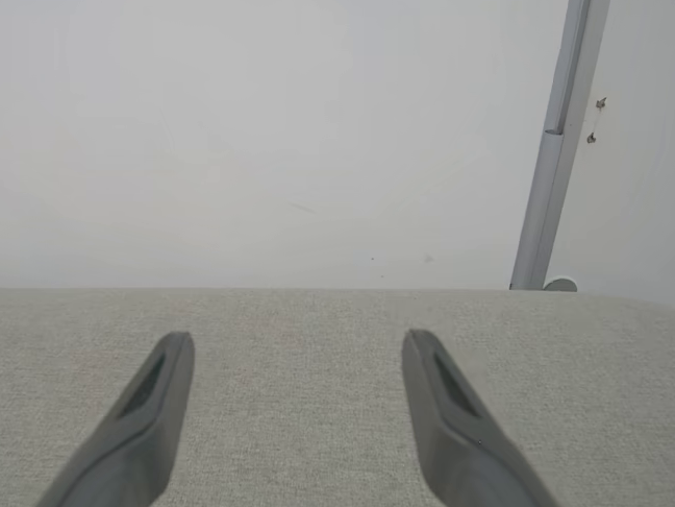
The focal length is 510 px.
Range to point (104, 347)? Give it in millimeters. 346
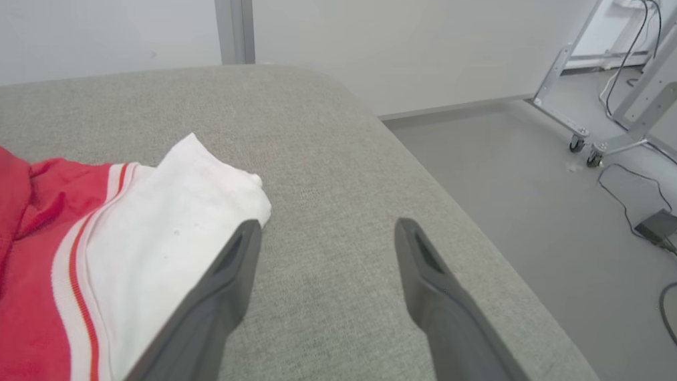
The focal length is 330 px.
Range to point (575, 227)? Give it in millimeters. 767
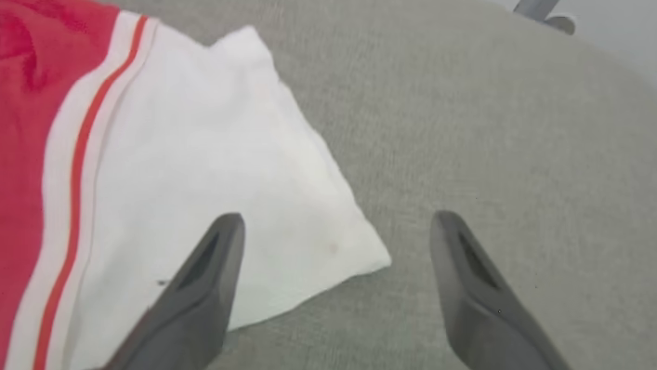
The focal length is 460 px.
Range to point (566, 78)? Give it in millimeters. 308
